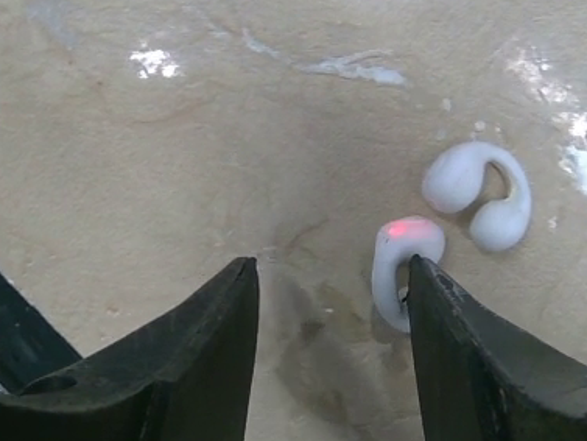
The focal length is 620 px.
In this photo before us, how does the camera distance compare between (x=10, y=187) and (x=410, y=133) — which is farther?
(x=10, y=187)

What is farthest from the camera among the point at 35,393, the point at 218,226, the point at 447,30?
the point at 218,226

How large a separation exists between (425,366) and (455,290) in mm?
16

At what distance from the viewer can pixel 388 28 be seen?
0.15 meters

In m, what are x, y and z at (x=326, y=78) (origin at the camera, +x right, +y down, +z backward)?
(0.009, -0.037, -0.160)

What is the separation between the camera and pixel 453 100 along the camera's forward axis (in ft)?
0.50

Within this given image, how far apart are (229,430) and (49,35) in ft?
0.42

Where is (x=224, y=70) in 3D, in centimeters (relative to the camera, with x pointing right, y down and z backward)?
(-1.8, -4.1, -16.7)

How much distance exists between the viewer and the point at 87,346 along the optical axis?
188mm

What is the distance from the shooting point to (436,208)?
147mm

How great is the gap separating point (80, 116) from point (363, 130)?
8.3cm

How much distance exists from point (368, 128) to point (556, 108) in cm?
4.7

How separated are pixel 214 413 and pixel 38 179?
11.7 centimetres

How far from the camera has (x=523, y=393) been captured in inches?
2.57

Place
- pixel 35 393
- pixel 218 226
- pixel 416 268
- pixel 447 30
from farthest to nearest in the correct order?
1. pixel 218 226
2. pixel 447 30
3. pixel 416 268
4. pixel 35 393

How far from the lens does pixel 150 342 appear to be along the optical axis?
0.09m

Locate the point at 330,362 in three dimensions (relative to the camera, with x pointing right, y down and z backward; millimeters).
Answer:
(10, 39, -169)

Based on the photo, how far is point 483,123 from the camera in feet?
0.50

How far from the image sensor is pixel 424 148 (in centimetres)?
15.6

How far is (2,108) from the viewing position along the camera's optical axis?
0.611 ft

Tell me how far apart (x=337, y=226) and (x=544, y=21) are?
0.07m

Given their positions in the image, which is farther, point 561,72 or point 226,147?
point 226,147

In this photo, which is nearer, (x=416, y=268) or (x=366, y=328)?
(x=416, y=268)
